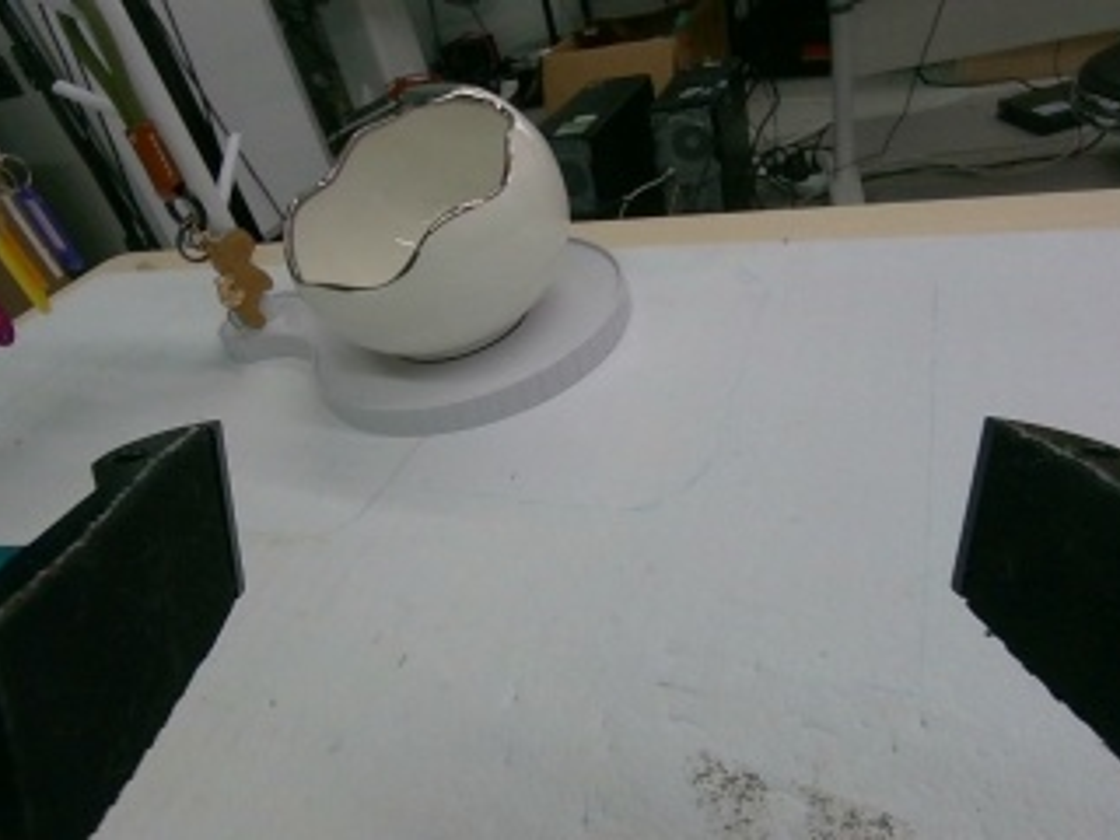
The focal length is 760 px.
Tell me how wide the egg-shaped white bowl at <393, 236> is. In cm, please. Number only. 12.3
